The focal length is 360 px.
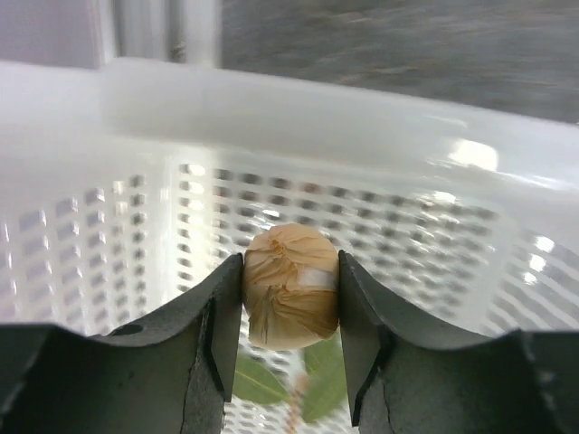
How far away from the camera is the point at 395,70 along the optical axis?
168 millimetres

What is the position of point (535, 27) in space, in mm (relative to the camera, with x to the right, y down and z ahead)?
(111, -88, 161)

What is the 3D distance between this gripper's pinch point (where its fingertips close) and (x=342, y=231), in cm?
5.7

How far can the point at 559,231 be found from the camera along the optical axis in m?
0.199

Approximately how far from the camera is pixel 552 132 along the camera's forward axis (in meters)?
0.180

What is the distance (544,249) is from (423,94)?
0.361 feet

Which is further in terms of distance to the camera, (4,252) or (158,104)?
(158,104)

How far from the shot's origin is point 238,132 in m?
0.179

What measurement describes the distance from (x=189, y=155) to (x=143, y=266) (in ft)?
0.218

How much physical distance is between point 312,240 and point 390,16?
0.357 feet

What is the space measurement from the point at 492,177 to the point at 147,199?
18.3 cm

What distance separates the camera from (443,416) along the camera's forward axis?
50 mm

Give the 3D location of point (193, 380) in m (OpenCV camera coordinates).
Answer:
(-0.020, 0.032, 0.069)

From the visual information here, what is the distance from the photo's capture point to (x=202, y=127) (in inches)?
7.03

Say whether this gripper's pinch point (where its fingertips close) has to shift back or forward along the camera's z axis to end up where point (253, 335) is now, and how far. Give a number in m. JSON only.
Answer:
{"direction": "back", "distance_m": 0.022}

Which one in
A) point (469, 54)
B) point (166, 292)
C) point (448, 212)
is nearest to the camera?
point (469, 54)

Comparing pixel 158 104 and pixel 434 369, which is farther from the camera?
pixel 158 104

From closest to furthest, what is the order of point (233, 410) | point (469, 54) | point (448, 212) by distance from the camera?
point (469, 54) → point (448, 212) → point (233, 410)

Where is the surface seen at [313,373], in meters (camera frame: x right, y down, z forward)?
(0.012, 0.102, 0.230)

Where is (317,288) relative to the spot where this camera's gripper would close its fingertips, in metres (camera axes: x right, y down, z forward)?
(0.009, 0.006, -0.026)

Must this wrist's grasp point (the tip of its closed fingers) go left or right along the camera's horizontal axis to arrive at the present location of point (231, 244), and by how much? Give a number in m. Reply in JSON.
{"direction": "left", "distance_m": 0.034}

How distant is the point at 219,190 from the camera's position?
191 millimetres

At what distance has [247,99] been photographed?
17.3 centimetres

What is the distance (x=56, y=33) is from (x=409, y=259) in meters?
0.211

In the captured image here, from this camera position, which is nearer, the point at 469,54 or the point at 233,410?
the point at 469,54

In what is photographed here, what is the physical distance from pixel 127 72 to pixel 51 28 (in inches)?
1.40

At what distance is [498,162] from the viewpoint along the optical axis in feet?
0.607
